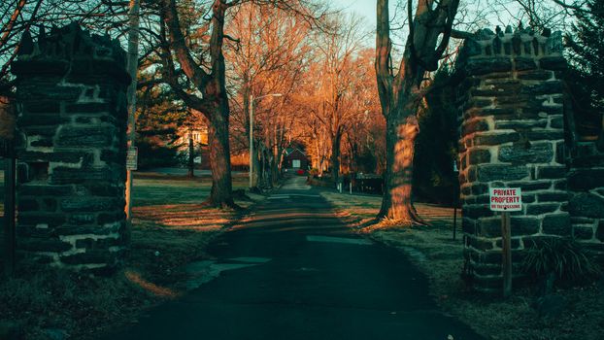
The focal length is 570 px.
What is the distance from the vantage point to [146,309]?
746 centimetres

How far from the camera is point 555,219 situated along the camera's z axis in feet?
27.2

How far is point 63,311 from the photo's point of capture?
673 centimetres

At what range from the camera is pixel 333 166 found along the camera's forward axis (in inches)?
2313

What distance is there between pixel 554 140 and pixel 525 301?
2465 mm

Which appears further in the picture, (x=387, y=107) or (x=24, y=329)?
(x=387, y=107)

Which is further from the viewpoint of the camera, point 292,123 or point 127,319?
point 292,123

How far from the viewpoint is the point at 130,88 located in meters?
11.8

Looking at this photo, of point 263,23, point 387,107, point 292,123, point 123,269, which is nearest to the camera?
point 123,269

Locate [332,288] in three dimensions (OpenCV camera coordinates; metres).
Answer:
(0.48, 1.85, 8.88)

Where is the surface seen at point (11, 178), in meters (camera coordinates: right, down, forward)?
(-3.98, 0.11, 7.75)

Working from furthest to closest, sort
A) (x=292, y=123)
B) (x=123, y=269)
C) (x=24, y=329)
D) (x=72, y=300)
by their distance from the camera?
(x=292, y=123)
(x=123, y=269)
(x=72, y=300)
(x=24, y=329)

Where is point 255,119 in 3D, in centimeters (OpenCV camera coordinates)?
(-394, -427, 4838)

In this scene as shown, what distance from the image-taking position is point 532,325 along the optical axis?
21.9 ft

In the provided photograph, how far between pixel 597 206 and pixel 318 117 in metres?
49.5

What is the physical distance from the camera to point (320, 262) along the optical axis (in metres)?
11.3

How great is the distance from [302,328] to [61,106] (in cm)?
478

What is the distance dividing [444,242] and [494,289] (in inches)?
264

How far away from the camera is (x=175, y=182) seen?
2359 inches

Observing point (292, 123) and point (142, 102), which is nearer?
point (142, 102)

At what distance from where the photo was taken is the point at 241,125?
52188 mm

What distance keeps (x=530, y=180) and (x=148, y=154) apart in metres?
61.9

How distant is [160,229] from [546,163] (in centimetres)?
1076
